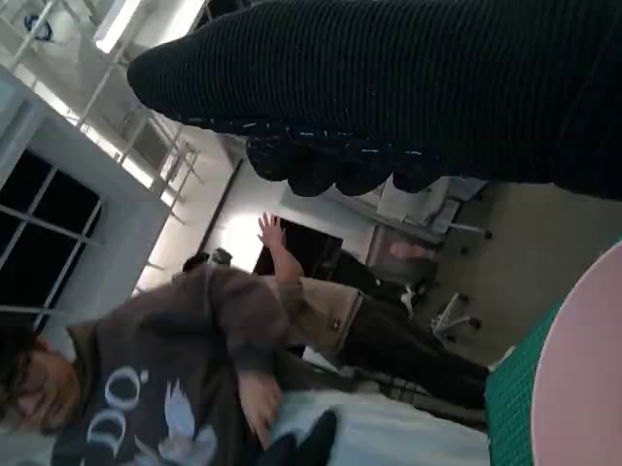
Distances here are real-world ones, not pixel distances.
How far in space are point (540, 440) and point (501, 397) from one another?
8.71 inches

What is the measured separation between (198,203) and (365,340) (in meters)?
3.471

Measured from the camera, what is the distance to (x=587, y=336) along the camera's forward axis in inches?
11.08

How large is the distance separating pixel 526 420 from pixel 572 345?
165 mm

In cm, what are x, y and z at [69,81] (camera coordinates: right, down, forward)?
(-169.2, -106.0, 273.6)

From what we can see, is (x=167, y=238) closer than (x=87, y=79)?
No

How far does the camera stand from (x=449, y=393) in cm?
166.3

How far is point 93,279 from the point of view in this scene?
127.87 inches

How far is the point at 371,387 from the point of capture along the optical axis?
1.516 meters

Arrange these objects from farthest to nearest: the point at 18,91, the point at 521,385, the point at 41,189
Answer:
the point at 41,189
the point at 18,91
the point at 521,385

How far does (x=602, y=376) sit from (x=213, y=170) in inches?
186.40

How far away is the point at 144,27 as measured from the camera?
8.929ft

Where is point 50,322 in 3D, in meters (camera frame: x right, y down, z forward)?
(-2.104, 0.740, 3.148)

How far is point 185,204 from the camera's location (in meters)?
4.638

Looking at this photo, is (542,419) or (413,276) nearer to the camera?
(542,419)

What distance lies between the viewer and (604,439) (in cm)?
27.1

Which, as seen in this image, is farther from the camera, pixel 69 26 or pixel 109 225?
pixel 109 225

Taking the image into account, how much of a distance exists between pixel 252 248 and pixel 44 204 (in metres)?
2.199

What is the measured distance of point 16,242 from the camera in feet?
8.326

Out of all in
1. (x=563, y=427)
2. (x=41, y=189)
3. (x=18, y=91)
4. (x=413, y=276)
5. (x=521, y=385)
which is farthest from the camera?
(x=413, y=276)

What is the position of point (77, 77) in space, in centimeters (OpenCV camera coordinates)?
(-162.7, -108.1, 272.0)

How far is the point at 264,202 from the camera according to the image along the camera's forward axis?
15.169 feet

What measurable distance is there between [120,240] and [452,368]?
2846 millimetres
